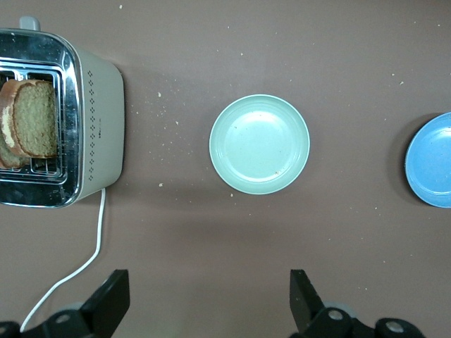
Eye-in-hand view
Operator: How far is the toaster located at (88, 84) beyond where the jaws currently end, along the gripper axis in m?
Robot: Estimated 0.249m.
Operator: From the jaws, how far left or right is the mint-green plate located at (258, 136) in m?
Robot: 0.073m to the right.
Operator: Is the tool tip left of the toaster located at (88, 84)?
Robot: Nope.
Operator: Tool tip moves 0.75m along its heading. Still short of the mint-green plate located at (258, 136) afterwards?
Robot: Nope.
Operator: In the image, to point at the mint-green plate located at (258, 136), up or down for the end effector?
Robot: Head up to aim at the mint-green plate located at (258, 136).
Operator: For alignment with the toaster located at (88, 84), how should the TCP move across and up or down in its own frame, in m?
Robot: To center the toaster located at (88, 84) on the tool axis, the gripper moves 0.195m to the left and 0.169m up.
